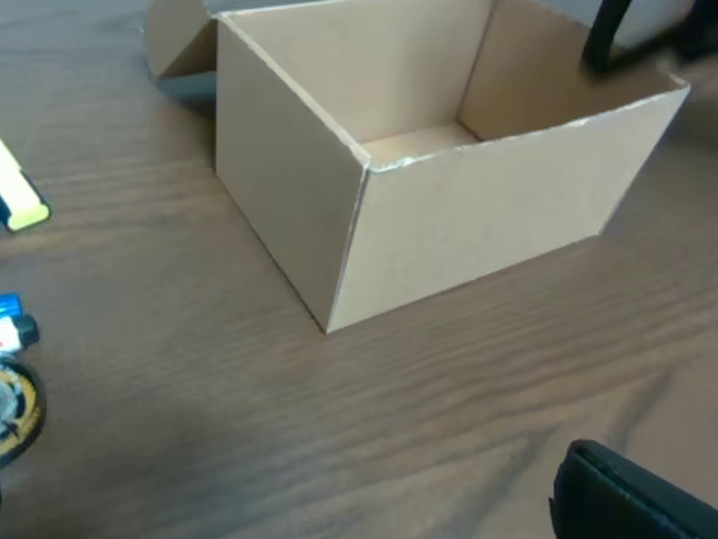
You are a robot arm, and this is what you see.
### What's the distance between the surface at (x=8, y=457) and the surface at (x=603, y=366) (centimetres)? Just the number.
27

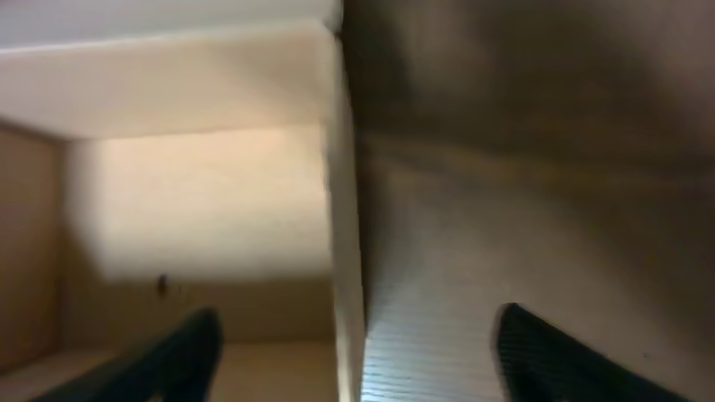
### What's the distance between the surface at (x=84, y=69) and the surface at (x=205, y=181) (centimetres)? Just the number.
9

